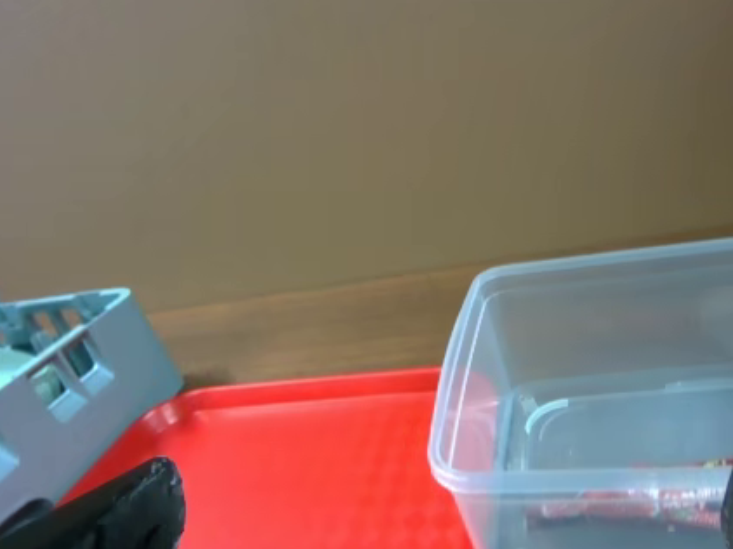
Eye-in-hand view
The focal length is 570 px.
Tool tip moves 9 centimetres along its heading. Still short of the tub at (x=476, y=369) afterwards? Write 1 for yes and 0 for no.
1
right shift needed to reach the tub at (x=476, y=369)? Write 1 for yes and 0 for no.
1
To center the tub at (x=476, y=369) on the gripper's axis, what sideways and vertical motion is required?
right by 1.1 centimetres and down by 9.8 centimetres
